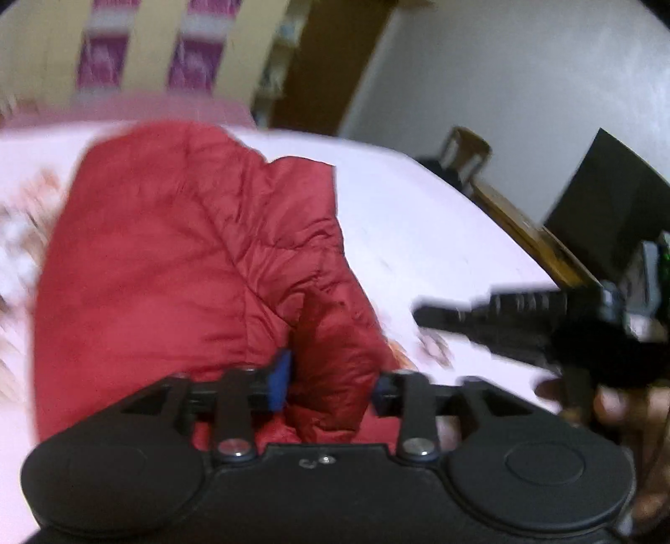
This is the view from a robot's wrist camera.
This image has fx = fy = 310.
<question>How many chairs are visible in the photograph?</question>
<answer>One.</answer>
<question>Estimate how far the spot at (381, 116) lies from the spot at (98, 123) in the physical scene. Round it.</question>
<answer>approximately 2.32 m</answer>
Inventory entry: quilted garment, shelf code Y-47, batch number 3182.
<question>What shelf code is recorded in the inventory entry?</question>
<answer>Y-47</answer>
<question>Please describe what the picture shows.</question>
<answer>A black gripper is positioned over a red quilted garment lying on a pale floral-patterned surface in a room, with another black gripper and part of a hand visible at the right.</answer>
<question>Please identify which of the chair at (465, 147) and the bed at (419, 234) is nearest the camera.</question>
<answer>the bed</answer>
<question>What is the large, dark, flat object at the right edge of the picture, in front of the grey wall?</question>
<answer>A black screen, apparently a television or monitor.</answer>
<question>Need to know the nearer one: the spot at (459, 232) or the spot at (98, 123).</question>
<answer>the spot at (459, 232)</answer>
